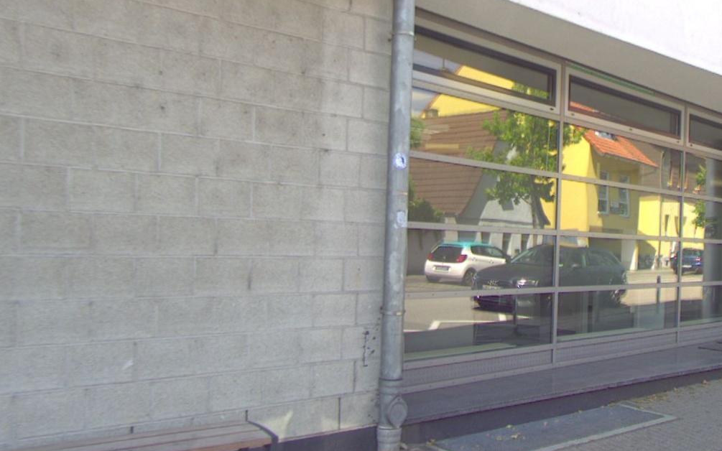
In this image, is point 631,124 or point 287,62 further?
point 631,124

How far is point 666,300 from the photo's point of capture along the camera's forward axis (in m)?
8.24

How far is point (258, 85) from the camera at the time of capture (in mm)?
3977

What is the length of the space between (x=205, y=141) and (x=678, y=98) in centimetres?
622

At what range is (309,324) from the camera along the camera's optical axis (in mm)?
4162

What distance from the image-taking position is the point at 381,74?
442 cm

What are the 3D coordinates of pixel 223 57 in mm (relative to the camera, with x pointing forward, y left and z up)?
(3875, 707, 848)

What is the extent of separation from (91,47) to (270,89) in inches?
35.8

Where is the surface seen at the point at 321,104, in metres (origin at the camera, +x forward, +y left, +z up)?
(4.19, 0.22, 0.67)

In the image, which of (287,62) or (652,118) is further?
(652,118)

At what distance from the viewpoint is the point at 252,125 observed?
3969 mm

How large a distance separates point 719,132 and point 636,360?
16.5 feet

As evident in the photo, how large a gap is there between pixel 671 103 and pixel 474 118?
90.0 inches

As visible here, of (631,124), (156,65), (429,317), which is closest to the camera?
(156,65)

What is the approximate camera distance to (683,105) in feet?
26.5

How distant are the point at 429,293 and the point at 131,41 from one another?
285 centimetres

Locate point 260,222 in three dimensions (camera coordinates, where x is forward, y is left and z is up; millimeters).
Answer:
(3978, 540, 14)

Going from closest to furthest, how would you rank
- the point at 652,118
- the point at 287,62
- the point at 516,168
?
the point at 287,62 → the point at 516,168 → the point at 652,118

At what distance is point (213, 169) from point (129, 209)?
0.47 metres

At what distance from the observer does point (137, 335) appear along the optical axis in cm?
364

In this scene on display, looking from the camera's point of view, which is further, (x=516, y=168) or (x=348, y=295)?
(x=516, y=168)

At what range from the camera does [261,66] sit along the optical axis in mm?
4010

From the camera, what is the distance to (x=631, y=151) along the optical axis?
872 cm
